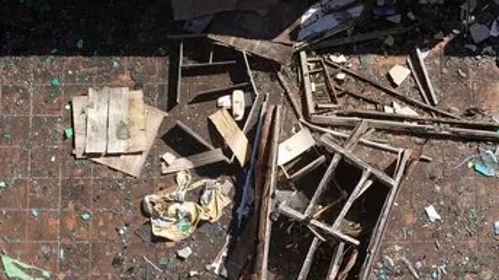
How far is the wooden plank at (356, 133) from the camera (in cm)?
861.7
